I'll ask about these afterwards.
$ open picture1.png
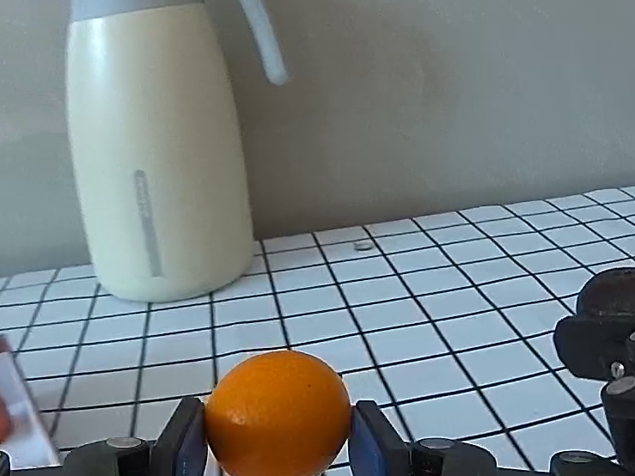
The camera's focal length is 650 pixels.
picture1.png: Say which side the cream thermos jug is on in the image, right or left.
left
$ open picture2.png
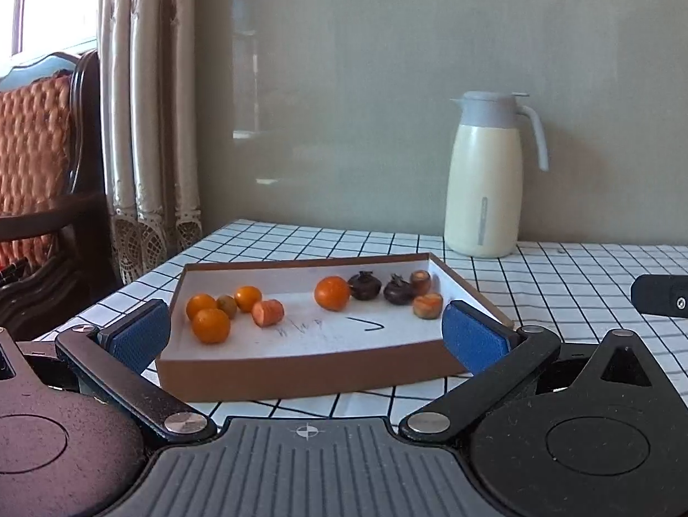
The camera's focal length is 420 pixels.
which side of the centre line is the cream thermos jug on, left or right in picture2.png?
right
